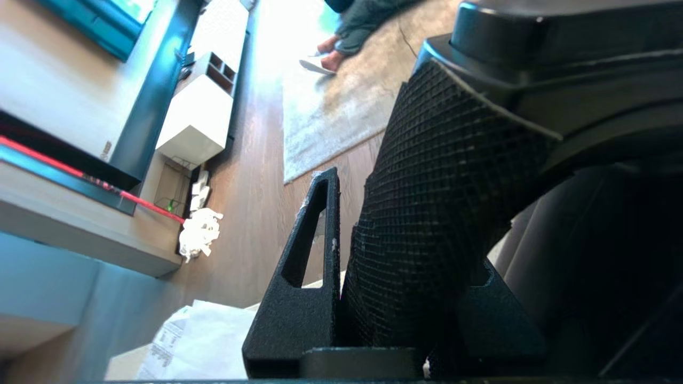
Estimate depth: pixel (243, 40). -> 3.75 m
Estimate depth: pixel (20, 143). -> 1.96 m
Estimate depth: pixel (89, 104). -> 2.28 m
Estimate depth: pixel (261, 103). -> 2.86 m
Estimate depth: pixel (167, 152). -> 2.63 m
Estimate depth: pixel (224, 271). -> 2.07 m
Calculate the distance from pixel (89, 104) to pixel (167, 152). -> 0.57 m
